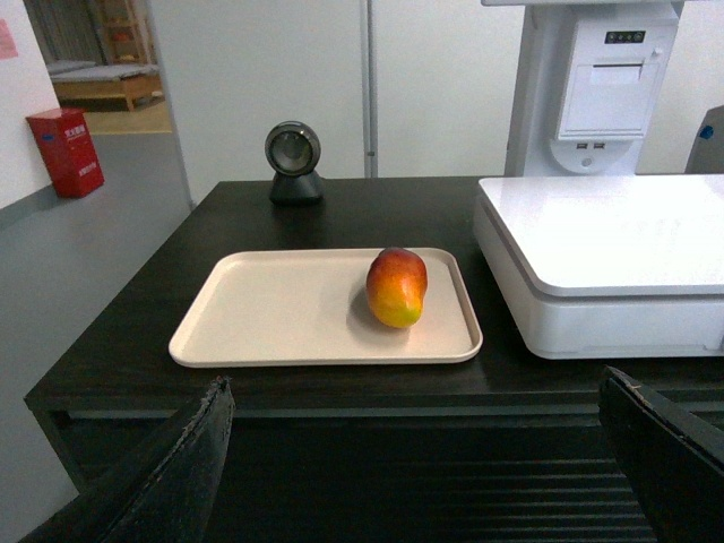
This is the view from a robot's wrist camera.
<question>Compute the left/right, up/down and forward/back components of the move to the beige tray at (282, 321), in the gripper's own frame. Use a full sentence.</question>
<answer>The TCP reaches the beige tray at (282, 321) after a tool-frame translation of 0.102 metres to the left, 0.212 metres down and 0.318 metres forward.</answer>
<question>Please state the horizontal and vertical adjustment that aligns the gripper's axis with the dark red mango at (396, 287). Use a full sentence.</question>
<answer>The alignment correction needed for the dark red mango at (396, 287) in the gripper's frame is 0.017 metres to the right and 0.160 metres down.</answer>
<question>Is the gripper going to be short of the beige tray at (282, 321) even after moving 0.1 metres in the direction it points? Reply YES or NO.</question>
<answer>YES</answer>
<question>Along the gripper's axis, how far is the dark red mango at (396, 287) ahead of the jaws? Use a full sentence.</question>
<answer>Moving straight along its axis, the tool tip reaches the level of the dark red mango at (396, 287) after 0.301 metres.</answer>
